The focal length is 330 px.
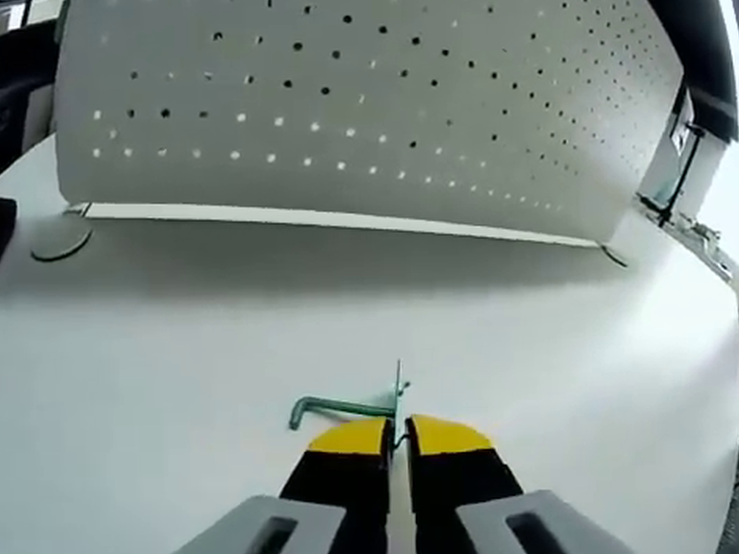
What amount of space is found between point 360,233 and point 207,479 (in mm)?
210

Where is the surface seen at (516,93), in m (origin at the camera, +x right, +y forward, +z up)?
(0.126, 0.236, 0.159)

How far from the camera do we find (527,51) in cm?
21.0

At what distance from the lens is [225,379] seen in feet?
0.424

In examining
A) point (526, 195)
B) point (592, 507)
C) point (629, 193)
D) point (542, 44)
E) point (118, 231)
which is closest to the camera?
point (592, 507)

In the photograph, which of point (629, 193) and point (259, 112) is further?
point (629, 193)

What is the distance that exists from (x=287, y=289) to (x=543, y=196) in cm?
30.0

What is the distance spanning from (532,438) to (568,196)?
12.69 inches

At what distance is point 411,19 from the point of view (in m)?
0.174

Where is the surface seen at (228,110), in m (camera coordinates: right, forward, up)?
(-0.092, 0.179, 0.104)

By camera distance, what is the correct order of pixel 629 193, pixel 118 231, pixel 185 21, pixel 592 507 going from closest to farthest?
pixel 592 507, pixel 185 21, pixel 118 231, pixel 629 193

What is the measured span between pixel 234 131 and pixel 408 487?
8.58 inches

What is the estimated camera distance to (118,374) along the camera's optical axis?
109 millimetres

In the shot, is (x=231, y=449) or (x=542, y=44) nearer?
(x=231, y=449)

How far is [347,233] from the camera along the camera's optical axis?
26.0cm

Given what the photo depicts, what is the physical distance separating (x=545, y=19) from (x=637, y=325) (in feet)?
1.058

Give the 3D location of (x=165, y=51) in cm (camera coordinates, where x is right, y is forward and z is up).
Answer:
(-12.7, 13.7, 13.2)

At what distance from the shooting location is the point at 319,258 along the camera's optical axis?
0.222 m

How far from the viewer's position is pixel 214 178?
20.4cm

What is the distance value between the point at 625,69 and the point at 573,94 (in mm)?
113

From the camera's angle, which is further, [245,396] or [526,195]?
[526,195]

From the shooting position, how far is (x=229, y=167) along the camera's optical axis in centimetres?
20.3

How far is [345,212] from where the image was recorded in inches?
10.28
